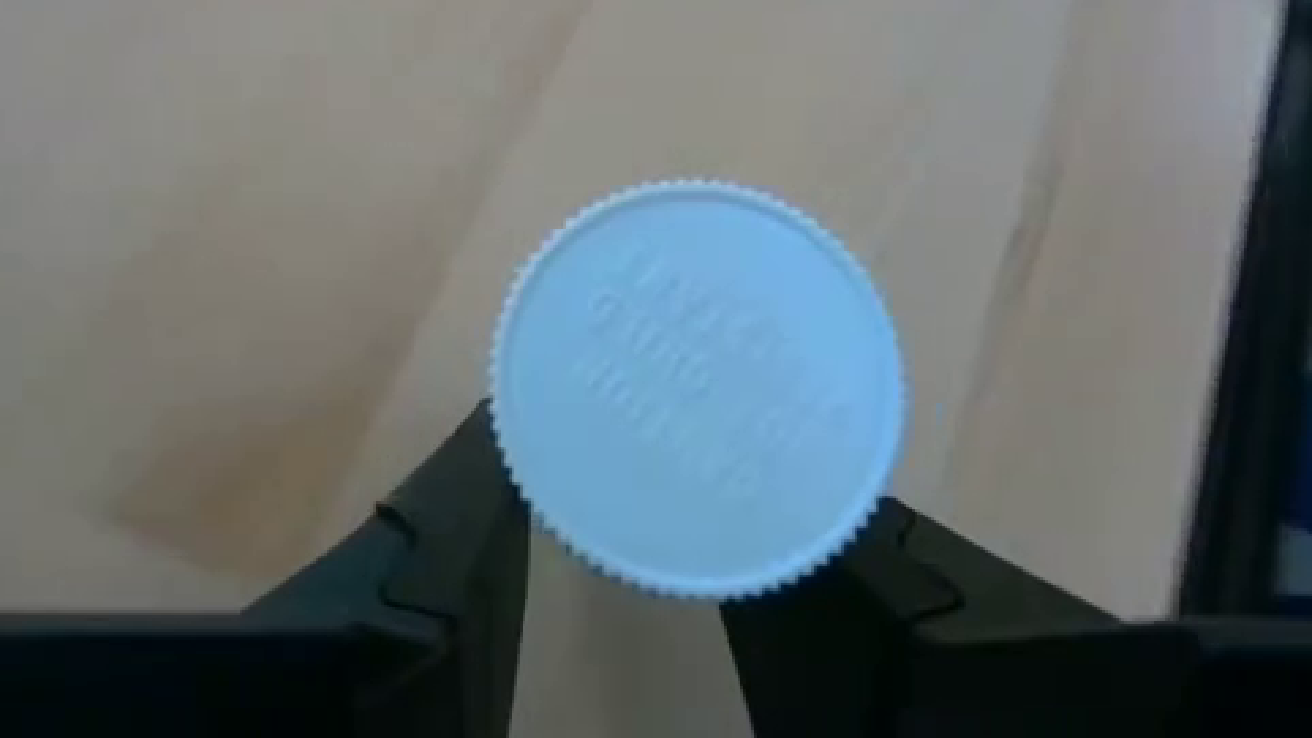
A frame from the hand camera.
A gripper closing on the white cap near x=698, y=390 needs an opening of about 2.7 cm.
